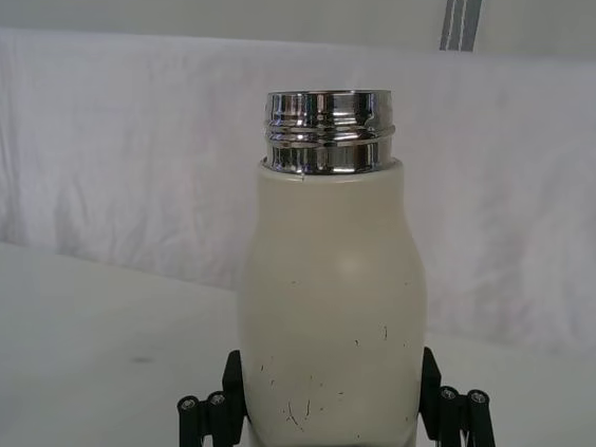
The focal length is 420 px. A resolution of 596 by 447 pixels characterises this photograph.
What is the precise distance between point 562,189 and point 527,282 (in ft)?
0.38

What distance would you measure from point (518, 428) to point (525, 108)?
1.055 ft

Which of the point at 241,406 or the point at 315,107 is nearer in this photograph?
the point at 315,107

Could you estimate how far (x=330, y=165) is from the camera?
0.387 ft

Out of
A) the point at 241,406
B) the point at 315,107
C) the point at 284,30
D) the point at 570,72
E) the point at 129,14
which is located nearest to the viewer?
the point at 315,107

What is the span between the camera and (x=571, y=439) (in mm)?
322

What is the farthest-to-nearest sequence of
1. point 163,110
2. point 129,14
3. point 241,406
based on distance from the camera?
point 129,14, point 163,110, point 241,406

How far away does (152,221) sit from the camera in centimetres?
62.1

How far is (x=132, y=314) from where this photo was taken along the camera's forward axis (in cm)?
47.1

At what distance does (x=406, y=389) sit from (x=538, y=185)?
40.6 cm

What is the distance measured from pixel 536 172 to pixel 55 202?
2.234 feet

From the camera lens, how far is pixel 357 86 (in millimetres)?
486

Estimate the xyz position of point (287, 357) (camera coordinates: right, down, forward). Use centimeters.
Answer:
(-0.3, 4.1, 12.8)

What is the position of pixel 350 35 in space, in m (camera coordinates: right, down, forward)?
(0.089, -0.321, 0.707)

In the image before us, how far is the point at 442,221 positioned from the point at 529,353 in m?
0.17

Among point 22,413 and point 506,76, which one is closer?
point 22,413

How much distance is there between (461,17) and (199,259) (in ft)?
1.80

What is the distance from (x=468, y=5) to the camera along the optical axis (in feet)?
2.08

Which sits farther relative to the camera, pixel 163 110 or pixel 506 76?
pixel 163 110

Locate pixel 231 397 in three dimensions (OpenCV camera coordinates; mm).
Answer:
(-24, 63, 150)

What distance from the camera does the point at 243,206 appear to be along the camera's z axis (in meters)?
0.57

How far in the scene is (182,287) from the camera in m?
0.54

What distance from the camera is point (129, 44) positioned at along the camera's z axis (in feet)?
1.86
